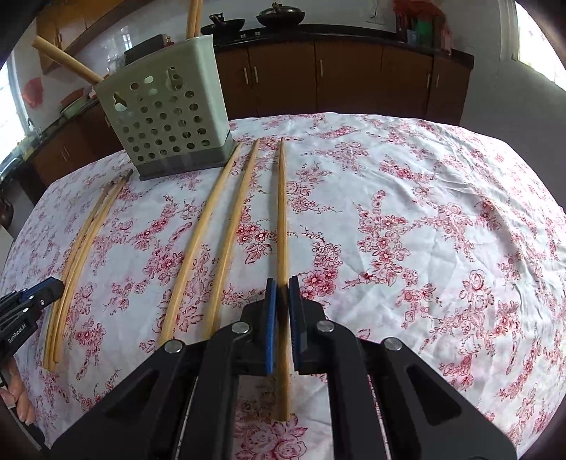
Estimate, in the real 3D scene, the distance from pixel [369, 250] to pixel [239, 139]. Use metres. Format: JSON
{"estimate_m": 0.213}
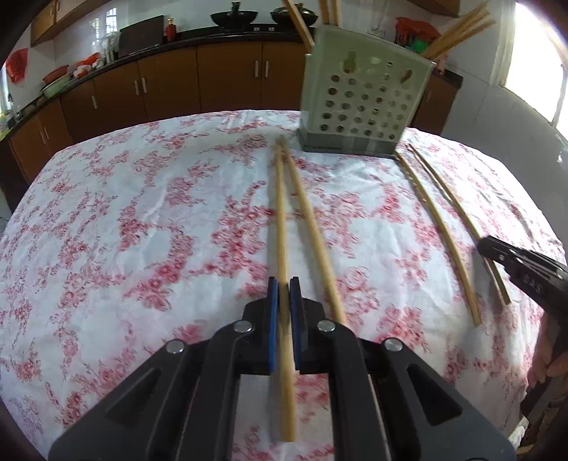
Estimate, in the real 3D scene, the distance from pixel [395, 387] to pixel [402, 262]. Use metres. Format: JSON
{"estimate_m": 0.121}
